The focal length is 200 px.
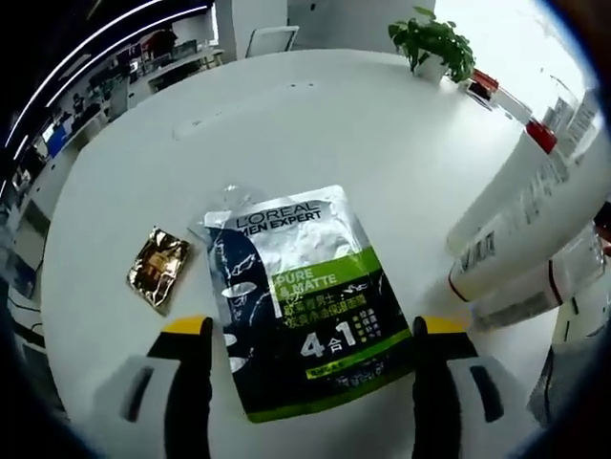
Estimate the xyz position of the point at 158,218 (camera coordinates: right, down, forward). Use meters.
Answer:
(-0.153, -0.010, 0.161)

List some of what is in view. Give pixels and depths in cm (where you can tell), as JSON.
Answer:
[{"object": "white round table", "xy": [315, 125], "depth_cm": 23.9}, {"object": "tall white tube", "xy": [534, 206]}, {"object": "potted plant", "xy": [434, 40]}, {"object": "small gold packet", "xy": [159, 270], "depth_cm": 13.2}, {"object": "red-collared bottle", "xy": [541, 136]}]

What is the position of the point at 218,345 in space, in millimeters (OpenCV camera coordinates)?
(-60, 78, 107)

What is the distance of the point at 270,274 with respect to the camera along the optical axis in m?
0.132

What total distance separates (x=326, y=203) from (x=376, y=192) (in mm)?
49

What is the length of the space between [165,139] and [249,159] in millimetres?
195

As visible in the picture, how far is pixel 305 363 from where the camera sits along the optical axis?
102 mm

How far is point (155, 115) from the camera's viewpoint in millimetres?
329

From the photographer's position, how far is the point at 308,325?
0.377ft

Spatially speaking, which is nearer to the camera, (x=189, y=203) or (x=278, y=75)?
(x=189, y=203)

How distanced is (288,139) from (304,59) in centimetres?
57.4

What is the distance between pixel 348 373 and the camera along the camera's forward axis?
0.098 m

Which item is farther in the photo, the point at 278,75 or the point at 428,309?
the point at 278,75

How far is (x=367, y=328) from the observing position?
113 mm

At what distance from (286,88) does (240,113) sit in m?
0.129

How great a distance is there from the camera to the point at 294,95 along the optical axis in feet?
0.997

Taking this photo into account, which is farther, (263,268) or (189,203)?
(189,203)

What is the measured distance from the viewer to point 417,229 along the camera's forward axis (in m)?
0.155
